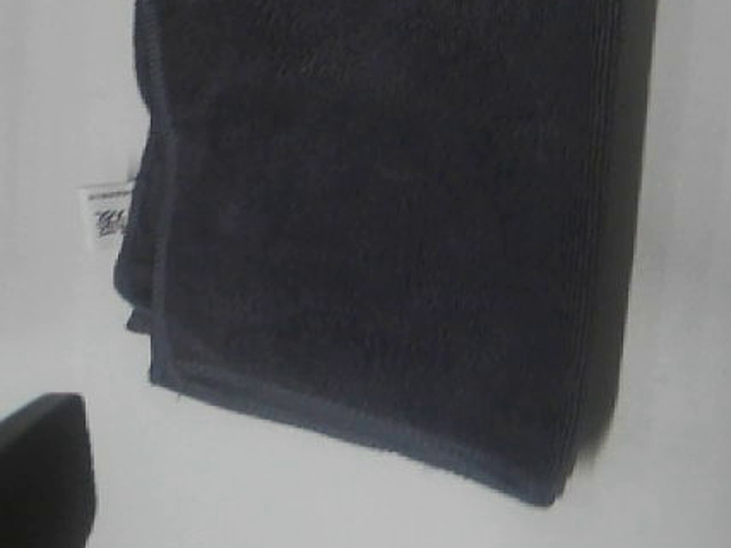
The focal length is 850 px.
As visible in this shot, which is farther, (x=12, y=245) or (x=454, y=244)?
(x=12, y=245)

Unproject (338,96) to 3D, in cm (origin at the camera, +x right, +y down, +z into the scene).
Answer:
(-0.8, -4.9, 23.5)

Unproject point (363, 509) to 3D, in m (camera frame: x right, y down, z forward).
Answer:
(0.000, 0.070, 0.262)

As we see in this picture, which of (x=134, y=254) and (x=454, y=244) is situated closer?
(x=454, y=244)

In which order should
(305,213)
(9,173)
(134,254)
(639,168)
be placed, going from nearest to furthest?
(639,168), (305,213), (134,254), (9,173)

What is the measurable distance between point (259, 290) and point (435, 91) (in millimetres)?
83

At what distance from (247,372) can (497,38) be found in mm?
128

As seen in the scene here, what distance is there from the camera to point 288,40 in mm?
242

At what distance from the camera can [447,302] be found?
0.226m

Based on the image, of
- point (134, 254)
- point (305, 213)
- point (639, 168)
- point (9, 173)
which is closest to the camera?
point (639, 168)

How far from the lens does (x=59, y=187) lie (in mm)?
314

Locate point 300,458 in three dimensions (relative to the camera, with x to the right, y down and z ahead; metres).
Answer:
(-0.020, 0.057, 0.272)

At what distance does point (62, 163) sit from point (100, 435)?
0.323 feet

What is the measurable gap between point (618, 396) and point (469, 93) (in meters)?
0.085

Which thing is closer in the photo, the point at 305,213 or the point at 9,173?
the point at 305,213

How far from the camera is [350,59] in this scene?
232 mm

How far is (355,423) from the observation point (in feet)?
0.826

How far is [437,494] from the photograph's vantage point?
247mm

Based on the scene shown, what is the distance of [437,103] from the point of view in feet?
0.720

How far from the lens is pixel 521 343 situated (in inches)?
8.51

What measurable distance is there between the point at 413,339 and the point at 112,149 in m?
0.133

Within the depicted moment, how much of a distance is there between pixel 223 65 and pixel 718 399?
0.539ft

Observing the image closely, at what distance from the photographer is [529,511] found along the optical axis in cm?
23.1
